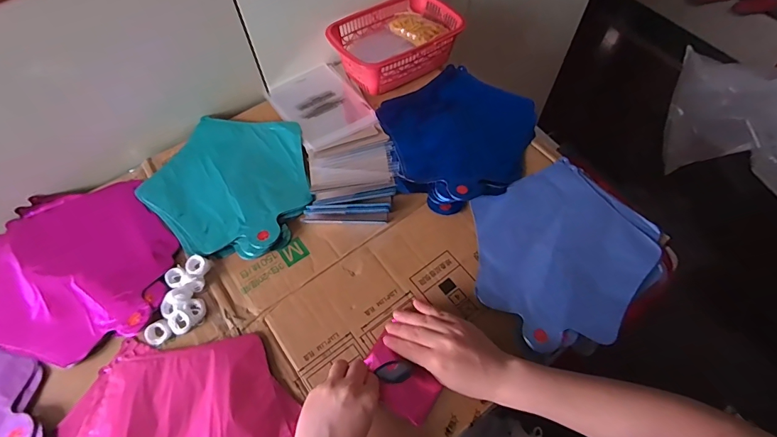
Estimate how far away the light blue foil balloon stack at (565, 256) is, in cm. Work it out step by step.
Opposite edges: (557, 160), (557, 349)
True span: about 24.9 cm
Span in the image = 349 - 160 = 189 px
Focal length: about 400 px
Depth = focal length * true span / span in the image = 400 * 24.9 / 189 = 52.7 cm
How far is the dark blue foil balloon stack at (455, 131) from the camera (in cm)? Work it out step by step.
Opposite edges: (377, 119), (536, 119)
True span: about 24.7 cm
Span in the image = 536 - 377 = 159 px
Depth = focal length * true span / span in the image = 400 * 24.7 / 159 = 62.1 cm
